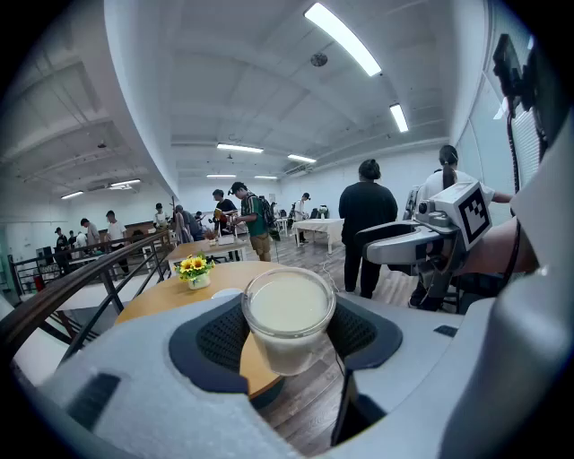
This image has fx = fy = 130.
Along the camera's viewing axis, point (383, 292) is 144 centimeters out.
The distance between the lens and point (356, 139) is 391 centimeters.
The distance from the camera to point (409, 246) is 12 centimeters.
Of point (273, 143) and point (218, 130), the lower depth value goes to point (218, 130).
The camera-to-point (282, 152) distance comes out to 483 centimeters.
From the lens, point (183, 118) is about 216 centimeters away.
